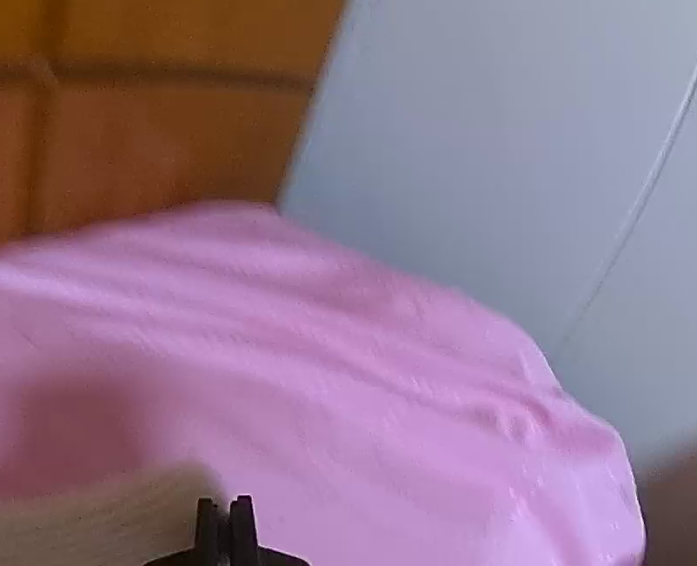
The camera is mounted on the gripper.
> How far does the grey wall seen at (565, 63) lie from the point of view of this shot?
53.3 centimetres
> What is the distance between the camera and pixel (240, 428)?
31.3 centimetres
> From the camera, how far is pixel (242, 156)?
64.2 centimetres
> So which is further, pixel (76, 133) or pixel (182, 166)?
pixel (182, 166)
> What's the extra depth of pixel (65, 162) beyond pixel (434, 467)?
10.0 centimetres
> Camera distance of pixel (211, 371)?
34.9 centimetres
